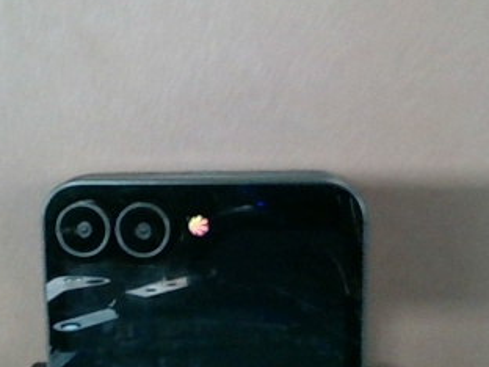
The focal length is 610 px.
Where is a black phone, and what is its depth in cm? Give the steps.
Position in the image: (204, 292)
Edges: (49, 352), (362, 352)
Size in the image = 362 − 49 = 313 px
Real size ≈ 7.1 cm
Depth = focal length × real size / size in the image = 610 × 7.1 / 313 = 13.8 cm
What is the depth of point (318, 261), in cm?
13.4
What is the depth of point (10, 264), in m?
0.157
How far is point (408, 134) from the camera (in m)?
0.148
